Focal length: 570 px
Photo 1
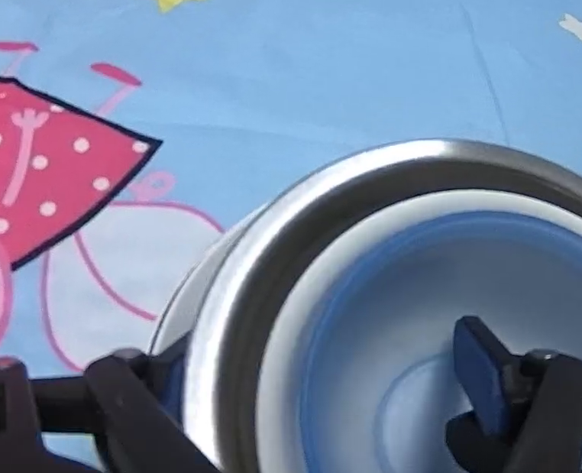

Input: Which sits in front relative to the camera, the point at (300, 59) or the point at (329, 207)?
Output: point at (329, 207)
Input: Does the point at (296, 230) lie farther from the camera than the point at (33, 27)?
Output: No.
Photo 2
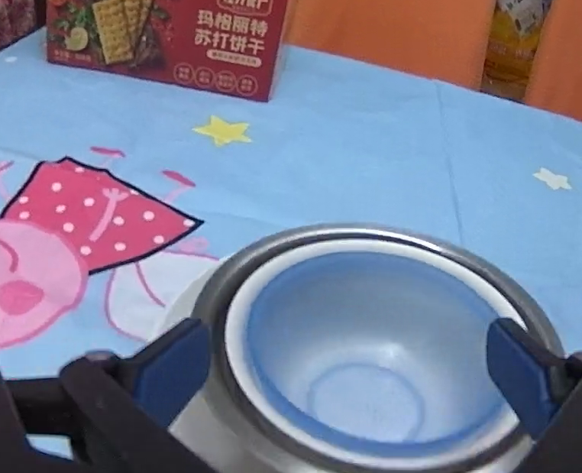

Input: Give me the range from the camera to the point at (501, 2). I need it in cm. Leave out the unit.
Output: 125.3
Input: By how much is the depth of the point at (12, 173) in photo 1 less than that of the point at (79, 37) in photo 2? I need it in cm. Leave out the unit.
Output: 27.5
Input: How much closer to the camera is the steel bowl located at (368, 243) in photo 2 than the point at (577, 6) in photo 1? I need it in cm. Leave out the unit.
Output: 14.1
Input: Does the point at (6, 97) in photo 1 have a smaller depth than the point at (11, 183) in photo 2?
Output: Yes.
